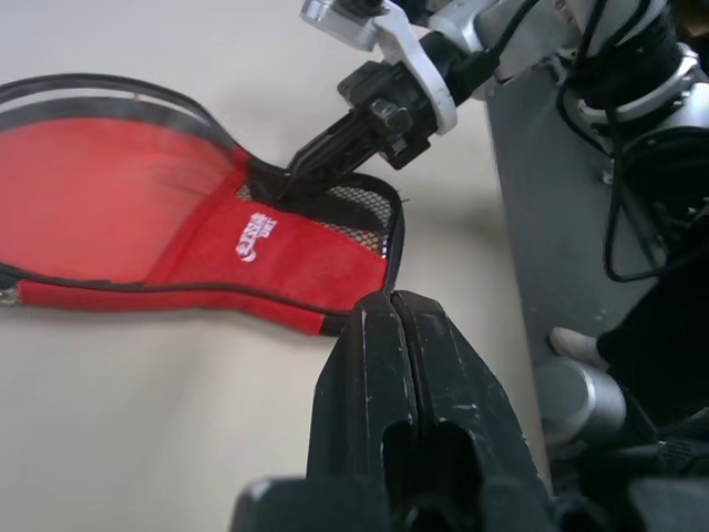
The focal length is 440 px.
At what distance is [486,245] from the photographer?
310 millimetres

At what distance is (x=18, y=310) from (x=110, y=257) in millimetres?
46

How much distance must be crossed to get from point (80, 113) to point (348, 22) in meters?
0.178

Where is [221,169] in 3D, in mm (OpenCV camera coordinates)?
(-84, -66, 280)

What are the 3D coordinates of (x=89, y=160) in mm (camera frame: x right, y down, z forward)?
(-157, -67, 259)

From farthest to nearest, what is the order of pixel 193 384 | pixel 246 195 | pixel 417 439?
pixel 246 195
pixel 193 384
pixel 417 439

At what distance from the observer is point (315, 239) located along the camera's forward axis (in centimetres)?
25.4

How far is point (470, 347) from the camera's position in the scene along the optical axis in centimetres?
7.3

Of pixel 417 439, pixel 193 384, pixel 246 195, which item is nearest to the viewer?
pixel 417 439

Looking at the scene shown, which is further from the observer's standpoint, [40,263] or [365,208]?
[365,208]

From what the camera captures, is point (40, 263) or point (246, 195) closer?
point (40, 263)

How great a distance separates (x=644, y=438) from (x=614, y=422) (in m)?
0.021

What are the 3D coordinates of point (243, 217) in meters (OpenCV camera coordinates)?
(-0.063, -0.031, 0.252)

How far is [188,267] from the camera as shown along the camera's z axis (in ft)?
0.726

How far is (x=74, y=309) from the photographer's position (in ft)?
0.680

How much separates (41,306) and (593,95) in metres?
0.334

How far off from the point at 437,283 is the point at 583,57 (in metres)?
0.160

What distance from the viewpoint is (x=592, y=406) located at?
33.4 cm

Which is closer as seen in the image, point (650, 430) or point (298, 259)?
point (298, 259)

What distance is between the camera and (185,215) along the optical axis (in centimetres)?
24.8

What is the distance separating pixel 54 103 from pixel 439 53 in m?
0.237

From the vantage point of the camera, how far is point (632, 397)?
1.143 ft

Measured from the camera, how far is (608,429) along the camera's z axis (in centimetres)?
33.7
